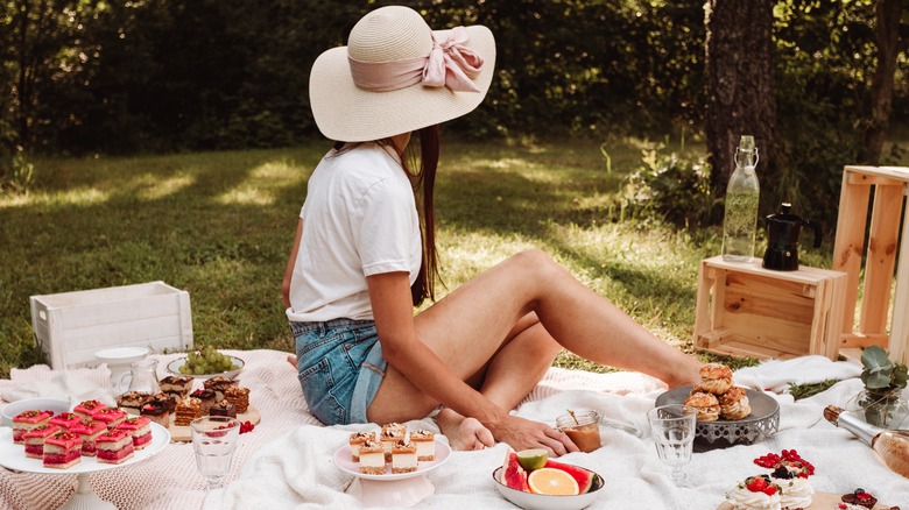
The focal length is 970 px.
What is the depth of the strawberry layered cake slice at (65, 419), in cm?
252.0
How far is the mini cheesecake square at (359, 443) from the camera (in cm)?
269.1
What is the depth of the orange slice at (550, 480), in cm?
262.9
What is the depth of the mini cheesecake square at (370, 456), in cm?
263.5
